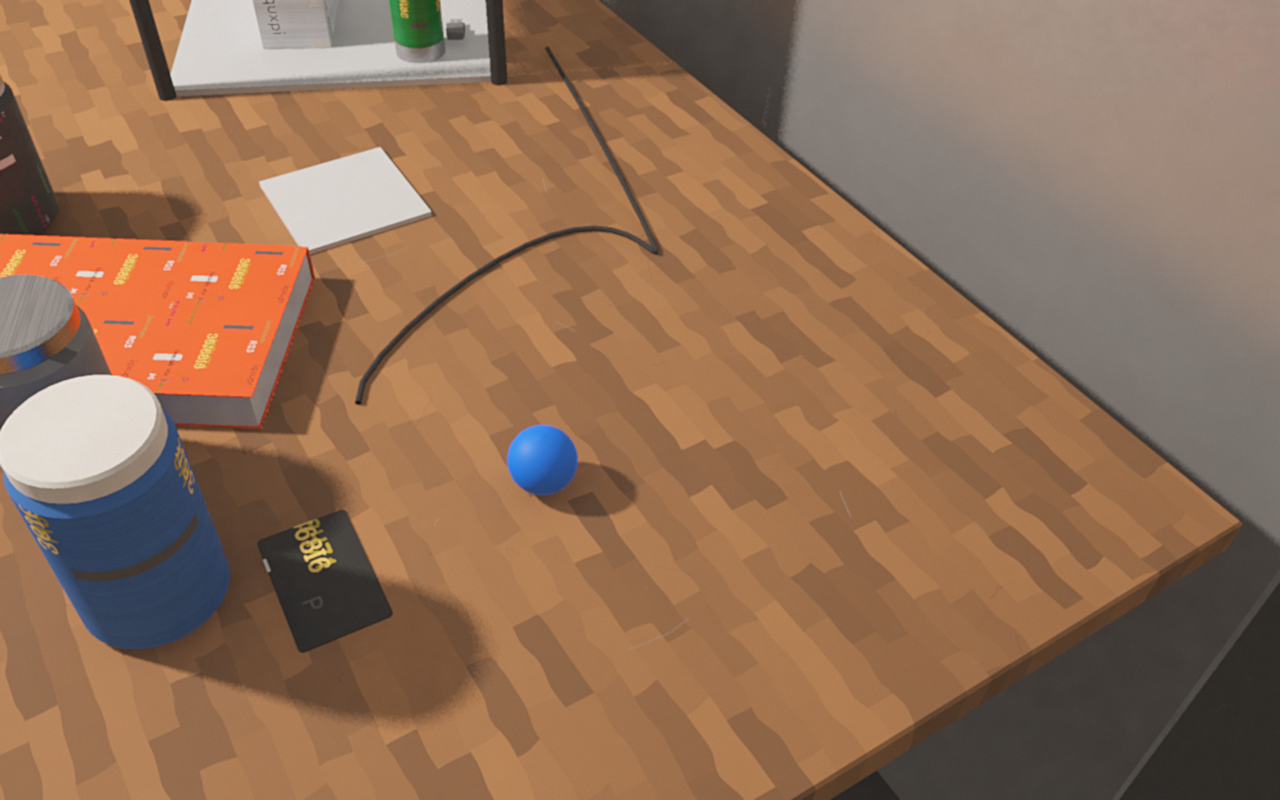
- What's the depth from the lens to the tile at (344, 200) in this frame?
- approx. 0.896 m
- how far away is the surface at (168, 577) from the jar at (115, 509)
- approx. 0.062 m
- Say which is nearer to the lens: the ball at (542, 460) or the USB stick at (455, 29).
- the ball
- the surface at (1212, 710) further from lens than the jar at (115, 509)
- yes
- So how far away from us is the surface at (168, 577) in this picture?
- approx. 0.579 m
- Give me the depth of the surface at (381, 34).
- approx. 1.082 m
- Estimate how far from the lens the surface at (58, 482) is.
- approx. 0.515 m
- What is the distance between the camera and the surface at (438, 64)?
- approx. 1.045 m
